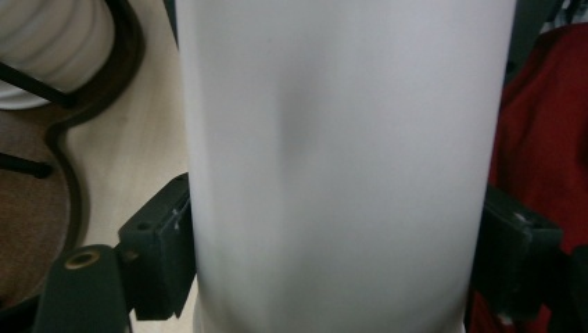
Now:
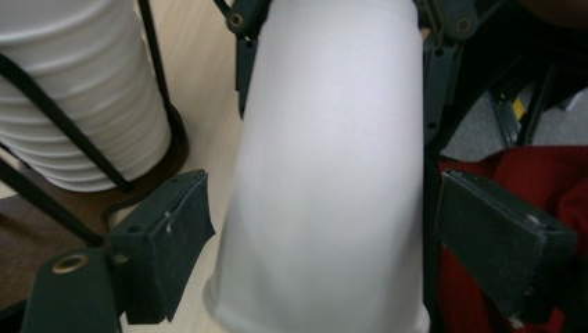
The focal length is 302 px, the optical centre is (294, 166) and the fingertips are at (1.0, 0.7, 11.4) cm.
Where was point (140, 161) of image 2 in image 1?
[76, 68]
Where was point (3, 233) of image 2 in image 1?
out of view
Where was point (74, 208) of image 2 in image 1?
[8, 130]
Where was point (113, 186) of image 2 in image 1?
[46, 102]
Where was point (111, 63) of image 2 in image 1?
out of view
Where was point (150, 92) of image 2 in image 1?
out of view
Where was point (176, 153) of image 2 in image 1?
[126, 49]
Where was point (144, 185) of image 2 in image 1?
[91, 97]
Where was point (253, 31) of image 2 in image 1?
out of view
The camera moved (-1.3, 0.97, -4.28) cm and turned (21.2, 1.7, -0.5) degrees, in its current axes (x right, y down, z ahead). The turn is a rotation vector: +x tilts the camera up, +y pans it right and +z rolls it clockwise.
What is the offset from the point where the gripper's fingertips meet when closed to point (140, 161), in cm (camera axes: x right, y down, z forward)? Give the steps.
In image 1: (76, 68)
Lens distortion: small
Without the rotation = (76, 68) rotated by (-21.2, -1.7, 0.5) degrees = (74, 180)
Disparity in x = 74 - 140 = -66 px
Pixels from centre = 74 - 294 = -220 px
Depth = (focal length * move right - pixels from centre * move ahead) / disparity = (302 * (-1.3) - (-220) * (-4.28)) / (-66) = (-392.6 - 941.6) / (-66) = -1334.2 / (-66) = 20.2 cm
Right of the camera = (x - centre x) * depth / focal length = (140 - 294) * 20.2 / 302 = -10.3 cm
Down from the camera = (y - centre y) * depth / focal length = (161 - 166) * 20.2 / 302 = -0.3 cm
Offset = (right, down, depth) - fingertips = (-10.3, -0.3, 20.2) - (1.0, 0.7, 11.4) = (-11.3, -1.0, 8.8) cm
Between the fingers? no
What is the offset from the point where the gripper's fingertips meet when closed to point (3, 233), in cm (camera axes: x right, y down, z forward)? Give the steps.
In image 1: out of view, so can't triangulate
Depth by eye: about 17.5 cm
Right of the camera = (x - centre x) * depth / focal length = (3 - 294) * 17.5 / 302 = -16.9 cm
Down from the camera = (y - centre y) * depth / focal length = (233 - 166) * 17.5 / 302 = 3.9 cm
Offset = (right, down, depth) - fingertips = (-16.9, 3.9, 17.5) - (1.0, 0.7, 11.4) = (-17.9, 3.2, 6.1) cm
Between the fingers? no
